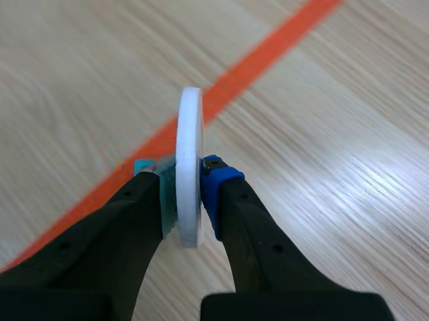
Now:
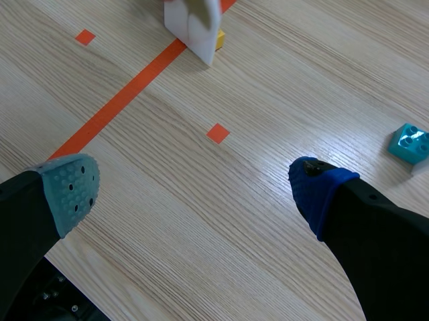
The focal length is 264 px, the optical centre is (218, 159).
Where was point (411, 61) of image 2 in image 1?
out of view
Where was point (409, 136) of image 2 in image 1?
out of view
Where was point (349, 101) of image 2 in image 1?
out of view
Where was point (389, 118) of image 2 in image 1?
out of view
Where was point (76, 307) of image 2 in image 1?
out of view
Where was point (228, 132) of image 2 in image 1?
out of view
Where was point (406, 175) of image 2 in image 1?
out of view
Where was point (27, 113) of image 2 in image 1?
out of view
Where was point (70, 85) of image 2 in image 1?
out of view
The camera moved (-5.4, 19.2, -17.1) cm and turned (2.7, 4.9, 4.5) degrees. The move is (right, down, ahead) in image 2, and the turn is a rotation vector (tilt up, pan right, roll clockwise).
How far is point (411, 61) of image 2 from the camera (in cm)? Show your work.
In image 1: out of view, so can't triangulate
Depth ≈ 35.2 cm
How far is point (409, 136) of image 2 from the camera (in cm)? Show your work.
In image 1: out of view, so can't triangulate
Depth ≈ 29.0 cm
